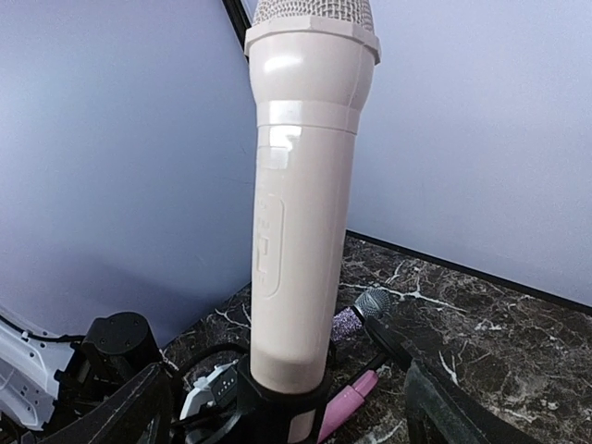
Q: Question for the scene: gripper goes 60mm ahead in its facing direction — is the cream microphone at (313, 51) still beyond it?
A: No
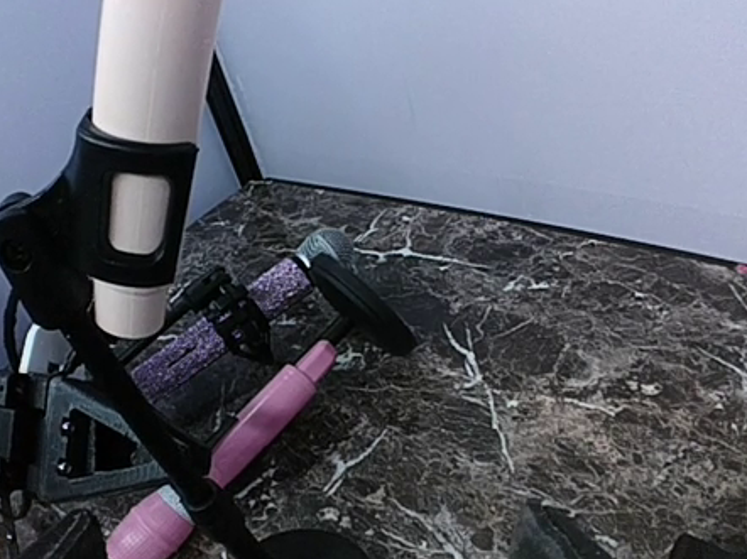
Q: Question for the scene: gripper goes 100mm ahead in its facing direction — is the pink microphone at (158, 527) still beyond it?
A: Yes
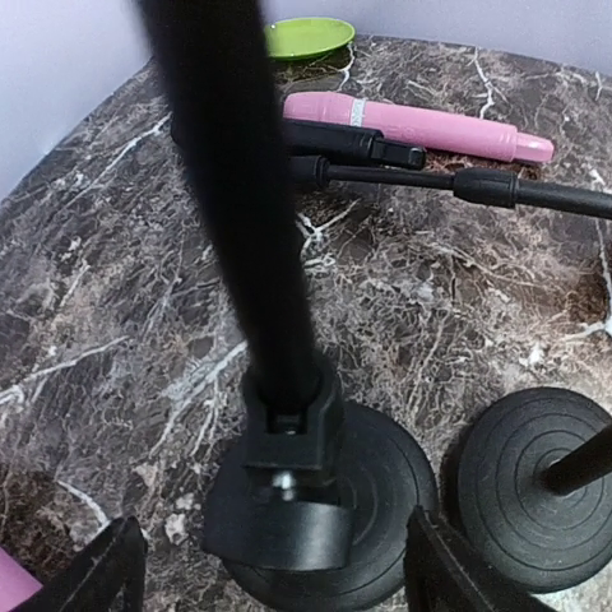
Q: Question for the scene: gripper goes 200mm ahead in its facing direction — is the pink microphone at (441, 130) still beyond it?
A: Yes
